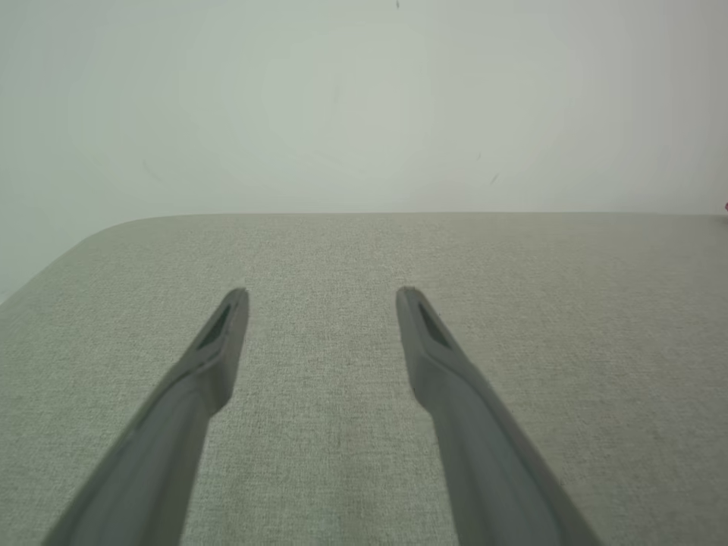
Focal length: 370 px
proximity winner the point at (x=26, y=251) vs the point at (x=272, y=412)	The point at (x=272, y=412)
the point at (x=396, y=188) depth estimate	26 in
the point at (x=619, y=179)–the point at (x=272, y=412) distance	29 in
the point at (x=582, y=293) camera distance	13 in
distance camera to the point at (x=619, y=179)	27 in
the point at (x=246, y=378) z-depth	9 in
